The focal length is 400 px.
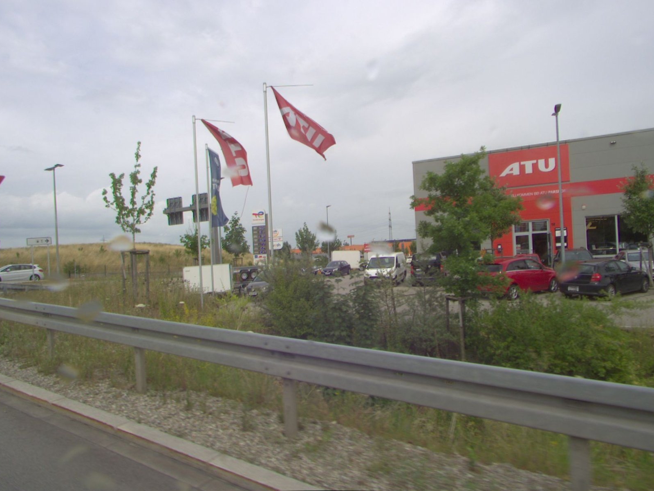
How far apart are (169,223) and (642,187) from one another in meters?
43.9

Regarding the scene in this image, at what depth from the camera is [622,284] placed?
14.8 m

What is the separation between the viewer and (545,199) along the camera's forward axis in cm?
3034

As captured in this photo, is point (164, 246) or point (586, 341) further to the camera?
point (164, 246)

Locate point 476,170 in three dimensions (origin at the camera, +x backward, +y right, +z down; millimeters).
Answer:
(-9498, 3526, -1691)

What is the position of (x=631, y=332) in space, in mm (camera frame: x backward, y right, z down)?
(-9840, 7517, 2059)

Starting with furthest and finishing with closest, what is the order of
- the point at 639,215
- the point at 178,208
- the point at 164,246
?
the point at 164,246
the point at 178,208
the point at 639,215

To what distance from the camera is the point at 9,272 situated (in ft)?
109

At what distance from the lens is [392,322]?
1065 centimetres

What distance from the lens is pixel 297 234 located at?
153 ft

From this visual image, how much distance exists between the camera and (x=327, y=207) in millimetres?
49212

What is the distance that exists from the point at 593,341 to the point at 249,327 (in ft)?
25.4

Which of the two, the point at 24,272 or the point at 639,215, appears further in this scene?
the point at 24,272

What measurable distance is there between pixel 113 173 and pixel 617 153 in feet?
105

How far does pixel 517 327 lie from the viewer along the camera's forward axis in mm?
8604

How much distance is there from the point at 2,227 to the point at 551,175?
32.4 meters

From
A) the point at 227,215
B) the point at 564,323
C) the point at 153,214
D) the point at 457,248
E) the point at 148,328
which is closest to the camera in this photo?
the point at 564,323

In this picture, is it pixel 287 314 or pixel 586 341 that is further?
pixel 287 314

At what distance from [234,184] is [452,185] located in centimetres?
1041

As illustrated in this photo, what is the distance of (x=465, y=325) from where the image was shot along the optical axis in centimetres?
974

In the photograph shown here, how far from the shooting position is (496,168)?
31.7 metres

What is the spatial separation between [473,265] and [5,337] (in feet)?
29.8

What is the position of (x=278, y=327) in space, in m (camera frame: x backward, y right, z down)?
(-11.19, -1.37, 2.22)
